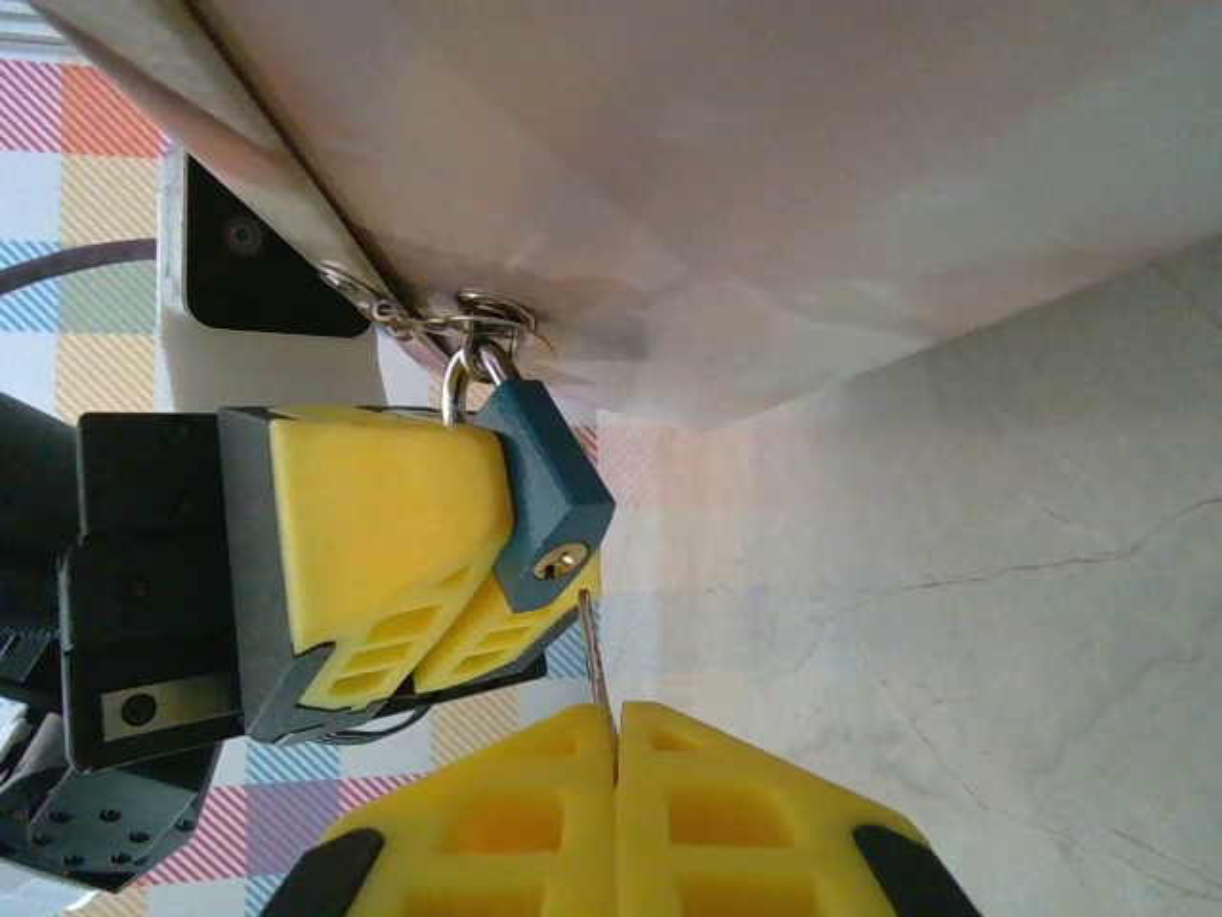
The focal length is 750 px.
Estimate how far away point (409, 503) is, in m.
0.105
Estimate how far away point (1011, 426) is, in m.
0.160
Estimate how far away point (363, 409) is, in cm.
14.3
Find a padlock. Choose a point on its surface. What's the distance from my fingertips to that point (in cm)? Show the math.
Where the fingertips would meet: at (614, 744), depth ≈ 9.3 cm
Padlock: at (562, 497), depth ≈ 9.6 cm
Ahead = object depth - fingertip depth = 9.6 - 9.3 = 0.3 cm
Right of the fingertips ≈ -0.7 cm
Down from the fingertips ≈ -3.0 cm
Distance = √(ahead² + right² + down²) = √(0.3² + (-0.7)² + (-3.0)²) = 3.1 cm
